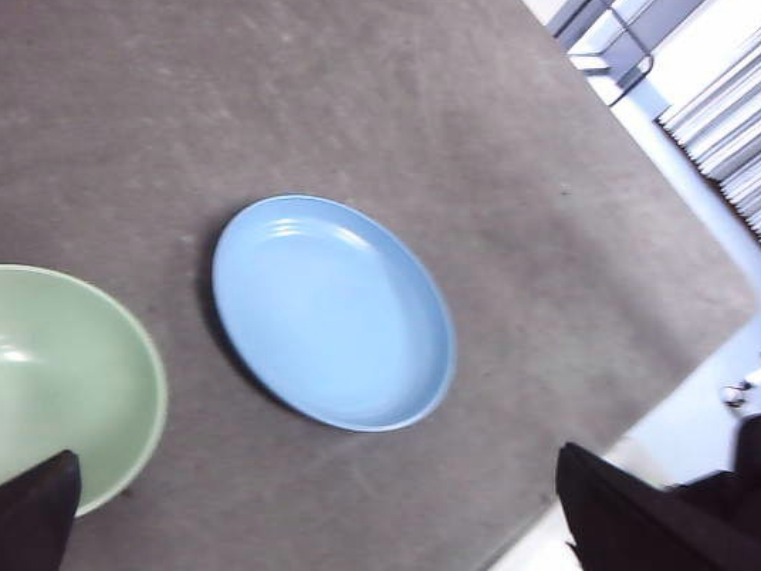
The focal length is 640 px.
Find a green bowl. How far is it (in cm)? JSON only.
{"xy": [0, 367], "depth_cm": 36.4}
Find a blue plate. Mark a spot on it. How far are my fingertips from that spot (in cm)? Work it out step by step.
Where the fingertips would meet: pixel (327, 465), depth ~ 12.3 cm
Blue plate: pixel (337, 317), depth ~ 49.6 cm
Forward = object depth - fingertip depth = 49.6 - 12.3 = 37.3 cm
Right of the fingertips ~ 1.1 cm
Down from the fingertips ~ -2.4 cm
Total distance = sqrt(forward**2 + right**2 + down**2) = sqrt(37.3**2 + 1.1**2 + (-2.4)**2) = 37.4 cm
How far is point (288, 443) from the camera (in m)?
0.425
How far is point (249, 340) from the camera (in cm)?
44.3
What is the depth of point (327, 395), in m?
0.451
